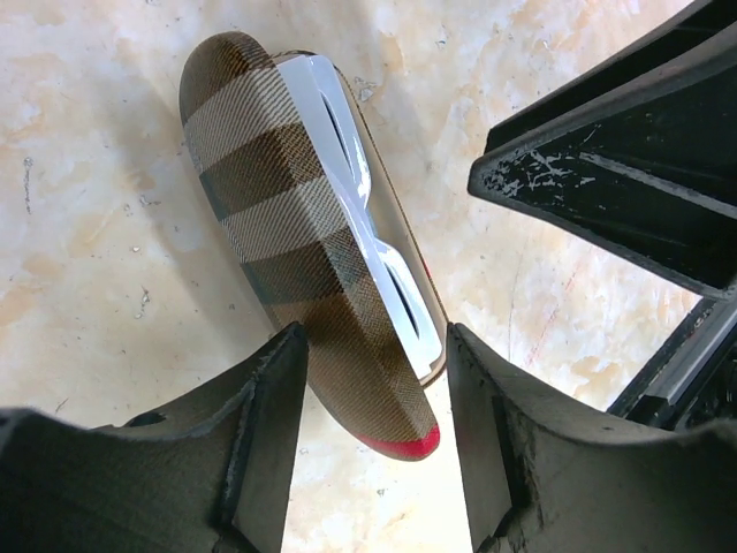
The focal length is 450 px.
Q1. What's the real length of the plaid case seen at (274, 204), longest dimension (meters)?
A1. It comes to about 0.143 meters.

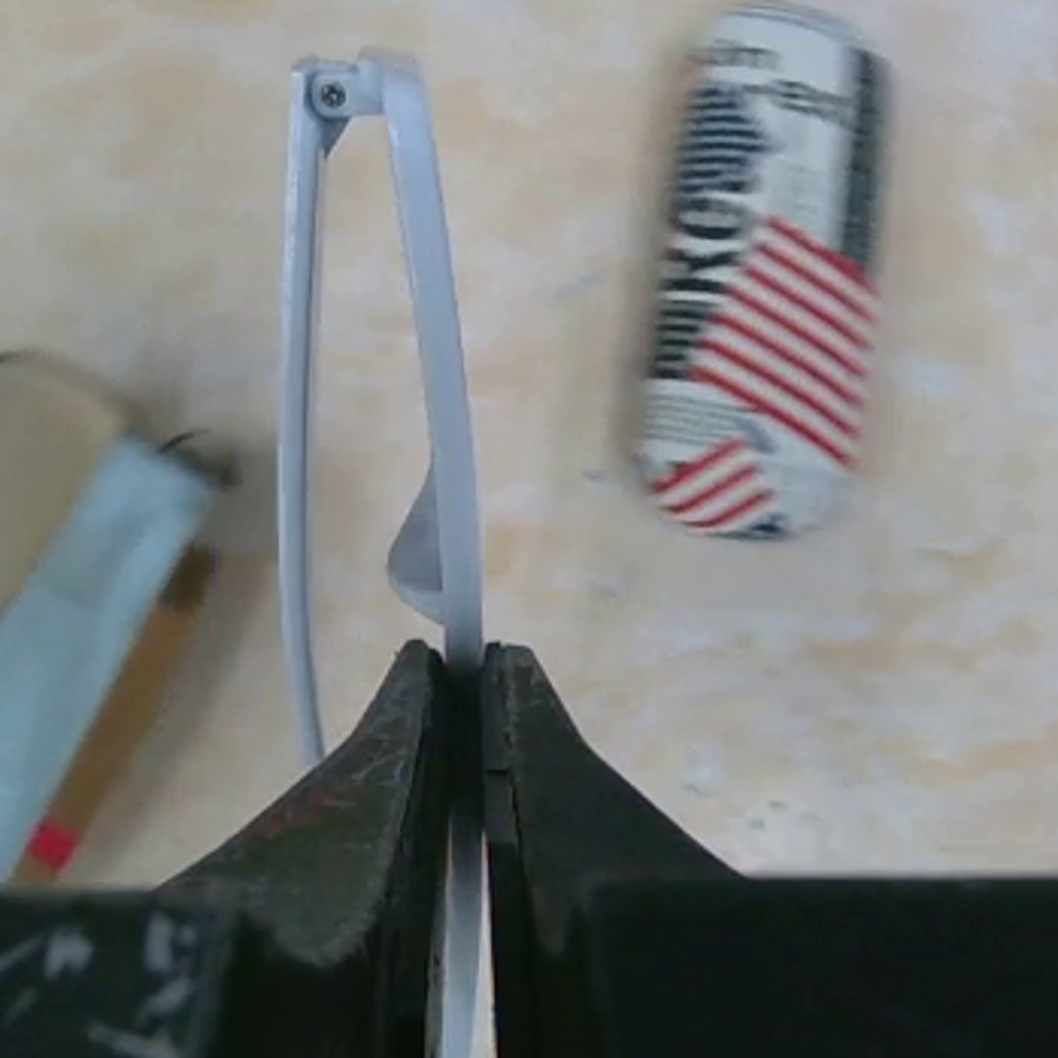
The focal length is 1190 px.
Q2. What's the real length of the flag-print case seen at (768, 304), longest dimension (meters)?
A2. It comes to about 0.155 meters.

